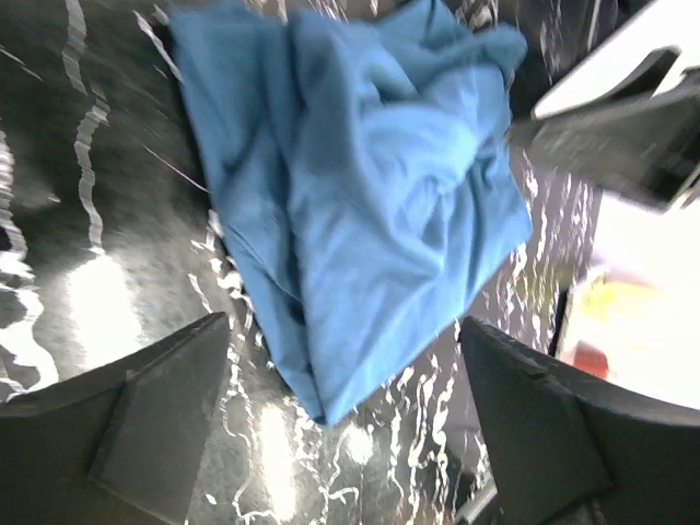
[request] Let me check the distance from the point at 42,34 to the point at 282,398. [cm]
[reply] 21.8
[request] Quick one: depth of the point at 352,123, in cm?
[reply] 19.2
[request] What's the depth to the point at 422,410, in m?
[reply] 0.413
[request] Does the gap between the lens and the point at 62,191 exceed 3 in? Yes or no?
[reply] yes
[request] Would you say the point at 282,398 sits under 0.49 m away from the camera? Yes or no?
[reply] yes
